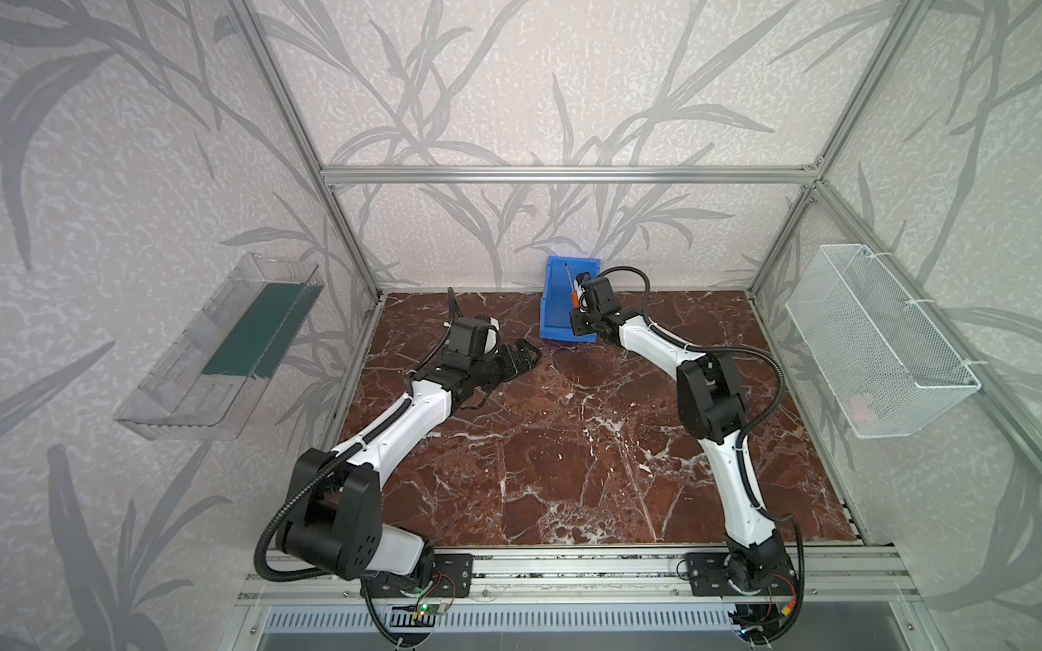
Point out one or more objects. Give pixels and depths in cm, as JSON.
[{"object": "white wire mesh basket", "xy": [902, 383], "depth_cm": 62.3}, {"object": "horizontal aluminium frame bar", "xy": [329, 174], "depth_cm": 95.5}]
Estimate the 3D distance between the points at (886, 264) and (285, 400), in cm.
126.2
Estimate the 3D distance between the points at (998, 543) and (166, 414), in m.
1.277
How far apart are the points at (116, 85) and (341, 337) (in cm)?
66.8
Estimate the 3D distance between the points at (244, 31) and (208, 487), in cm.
81.0
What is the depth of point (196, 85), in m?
0.649
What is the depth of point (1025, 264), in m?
0.574
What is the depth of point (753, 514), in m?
0.645
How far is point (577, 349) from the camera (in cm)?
109.5
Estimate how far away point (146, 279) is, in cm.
56.9
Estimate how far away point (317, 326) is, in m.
0.987
